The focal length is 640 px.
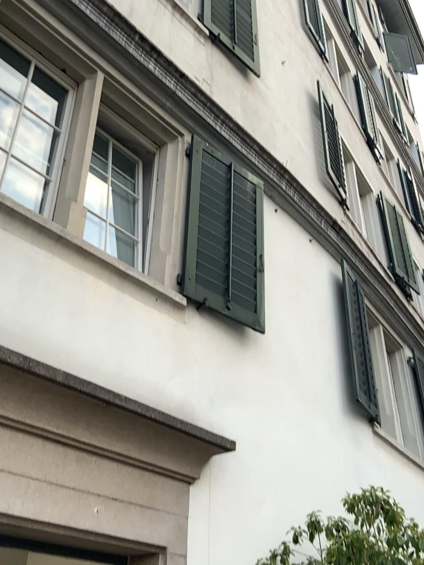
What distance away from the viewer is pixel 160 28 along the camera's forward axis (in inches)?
187

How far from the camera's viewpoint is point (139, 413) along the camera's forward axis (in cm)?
315

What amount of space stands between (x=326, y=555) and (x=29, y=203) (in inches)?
96.7

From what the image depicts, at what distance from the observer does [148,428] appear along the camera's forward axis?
323 centimetres

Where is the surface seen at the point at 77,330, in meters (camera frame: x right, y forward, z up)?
(-0.67, 3.18, -0.24)

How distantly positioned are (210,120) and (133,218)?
3.65 feet

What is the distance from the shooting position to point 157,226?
417cm

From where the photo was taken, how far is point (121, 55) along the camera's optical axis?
4134 mm

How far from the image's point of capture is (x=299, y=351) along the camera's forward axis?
4.95 metres

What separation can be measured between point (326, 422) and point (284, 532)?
1.18 metres

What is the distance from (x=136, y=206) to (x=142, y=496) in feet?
6.11

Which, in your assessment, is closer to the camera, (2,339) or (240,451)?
(2,339)

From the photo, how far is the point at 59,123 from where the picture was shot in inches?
153

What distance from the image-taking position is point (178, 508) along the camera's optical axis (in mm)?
3359

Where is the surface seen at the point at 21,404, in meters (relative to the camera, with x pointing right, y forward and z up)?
(-0.79, 2.69, -0.51)

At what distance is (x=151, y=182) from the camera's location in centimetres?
435

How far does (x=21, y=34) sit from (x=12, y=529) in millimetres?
2717

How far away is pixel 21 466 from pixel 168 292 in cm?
148

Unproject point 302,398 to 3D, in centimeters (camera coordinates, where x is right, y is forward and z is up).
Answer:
(67, 475, -86)
